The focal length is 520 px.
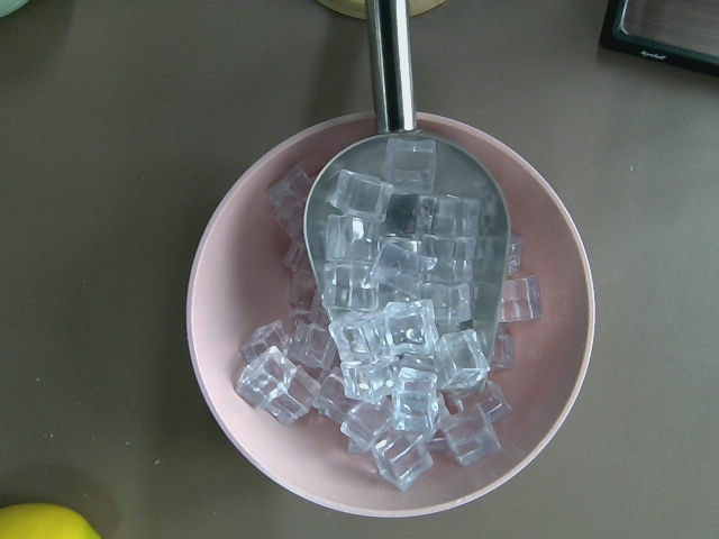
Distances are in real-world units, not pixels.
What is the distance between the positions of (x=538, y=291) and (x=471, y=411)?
0.257 ft

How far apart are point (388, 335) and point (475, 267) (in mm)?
56

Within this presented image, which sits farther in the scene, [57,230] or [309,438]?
[57,230]

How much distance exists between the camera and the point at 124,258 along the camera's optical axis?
0.351 m

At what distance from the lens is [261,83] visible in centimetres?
34.8

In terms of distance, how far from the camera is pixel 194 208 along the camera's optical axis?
1.149 feet

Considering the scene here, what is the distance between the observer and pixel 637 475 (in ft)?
1.178

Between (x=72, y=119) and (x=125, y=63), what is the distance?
2.03 inches

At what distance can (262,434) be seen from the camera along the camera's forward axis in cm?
27.7

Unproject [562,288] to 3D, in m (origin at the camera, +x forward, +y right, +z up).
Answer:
(0.277, 0.107, -0.011)

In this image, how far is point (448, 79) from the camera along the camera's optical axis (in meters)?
0.349

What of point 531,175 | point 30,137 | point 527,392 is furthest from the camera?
point 30,137

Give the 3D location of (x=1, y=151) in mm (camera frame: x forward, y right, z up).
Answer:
(347, -241, 78)

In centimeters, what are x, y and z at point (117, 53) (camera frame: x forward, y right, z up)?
(34.6, -16.3, 14.3)

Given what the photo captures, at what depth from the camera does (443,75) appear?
0.348 meters

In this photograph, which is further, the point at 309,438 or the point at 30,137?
the point at 30,137

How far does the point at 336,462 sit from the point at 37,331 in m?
0.224

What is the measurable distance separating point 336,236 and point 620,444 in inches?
10.00

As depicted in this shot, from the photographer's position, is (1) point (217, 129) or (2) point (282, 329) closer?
(2) point (282, 329)

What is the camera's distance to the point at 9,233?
0.349 m

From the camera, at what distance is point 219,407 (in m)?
0.259

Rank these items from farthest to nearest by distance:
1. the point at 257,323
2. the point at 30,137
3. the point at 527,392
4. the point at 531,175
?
the point at 30,137 > the point at 257,323 > the point at 527,392 > the point at 531,175

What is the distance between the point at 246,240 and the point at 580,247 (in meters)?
0.175
